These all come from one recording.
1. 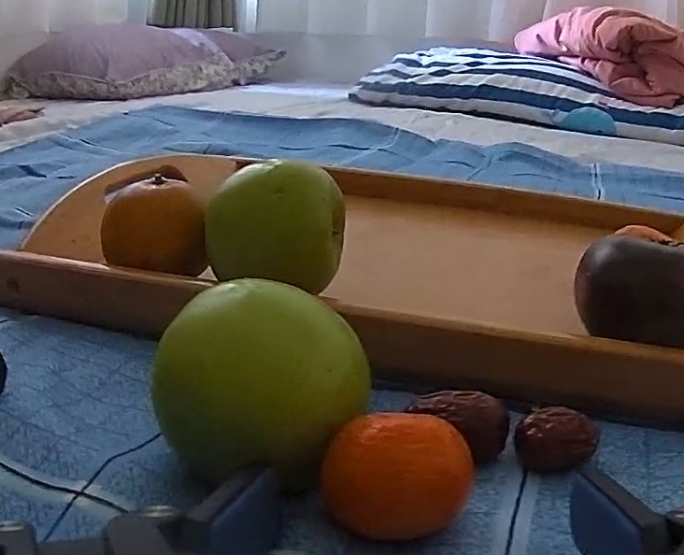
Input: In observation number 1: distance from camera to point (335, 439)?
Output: 16.6 cm
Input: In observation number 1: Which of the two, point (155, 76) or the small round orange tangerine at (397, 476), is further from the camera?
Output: point (155, 76)
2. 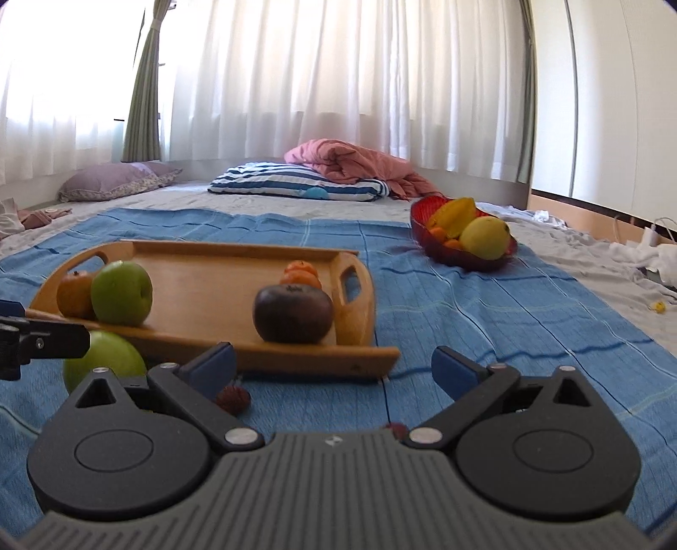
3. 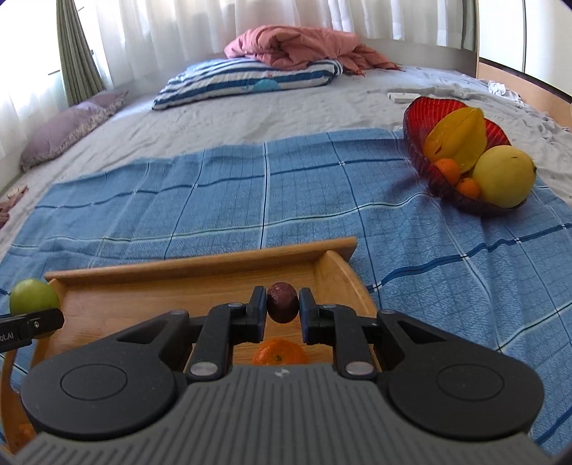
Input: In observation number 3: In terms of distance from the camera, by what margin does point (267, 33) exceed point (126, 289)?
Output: 48.5 cm
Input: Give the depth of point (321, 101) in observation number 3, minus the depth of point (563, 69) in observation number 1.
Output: -54.4 cm
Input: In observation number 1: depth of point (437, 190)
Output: 47.3 cm
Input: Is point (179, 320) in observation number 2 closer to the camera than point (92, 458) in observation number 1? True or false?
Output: false
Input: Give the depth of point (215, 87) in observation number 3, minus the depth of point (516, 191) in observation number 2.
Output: -84.9 cm
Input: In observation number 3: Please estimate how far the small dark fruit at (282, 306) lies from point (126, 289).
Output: 20.2 cm
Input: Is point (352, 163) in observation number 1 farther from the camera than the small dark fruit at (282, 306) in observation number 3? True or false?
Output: true
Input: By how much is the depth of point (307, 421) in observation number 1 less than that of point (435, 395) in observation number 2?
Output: 3.5 cm
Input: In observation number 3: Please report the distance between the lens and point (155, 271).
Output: 23.8 cm
